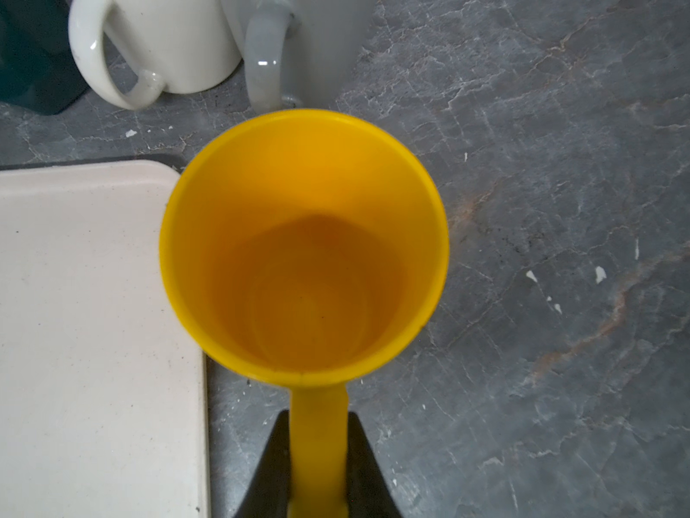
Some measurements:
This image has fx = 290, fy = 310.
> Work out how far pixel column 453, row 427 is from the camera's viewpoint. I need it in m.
~0.177 metres
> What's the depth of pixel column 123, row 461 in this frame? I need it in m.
~0.146 metres
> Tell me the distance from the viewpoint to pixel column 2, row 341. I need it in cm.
~14.7 centimetres
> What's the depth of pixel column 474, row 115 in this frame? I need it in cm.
~21.8 centimetres
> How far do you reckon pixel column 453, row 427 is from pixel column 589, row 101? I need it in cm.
~24.0 centimetres
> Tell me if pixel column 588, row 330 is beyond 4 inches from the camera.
Yes
